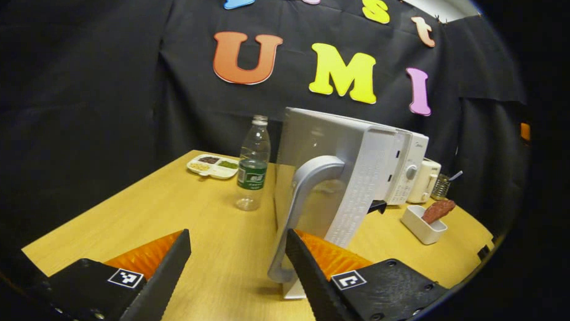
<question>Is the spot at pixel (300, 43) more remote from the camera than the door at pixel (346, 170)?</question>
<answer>Yes.</answer>
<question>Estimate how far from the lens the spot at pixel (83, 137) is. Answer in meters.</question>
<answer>Approximately 0.399 meters.</answer>
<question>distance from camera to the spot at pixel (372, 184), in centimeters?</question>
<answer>Approximately 12.9 centimeters.</answer>
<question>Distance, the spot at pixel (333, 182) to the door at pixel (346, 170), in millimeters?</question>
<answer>Approximately 18 millimeters.</answer>
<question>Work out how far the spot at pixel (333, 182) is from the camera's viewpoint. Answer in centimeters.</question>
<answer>Approximately 14.2 centimeters.</answer>
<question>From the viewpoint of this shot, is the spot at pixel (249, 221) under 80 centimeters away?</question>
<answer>Yes.</answer>
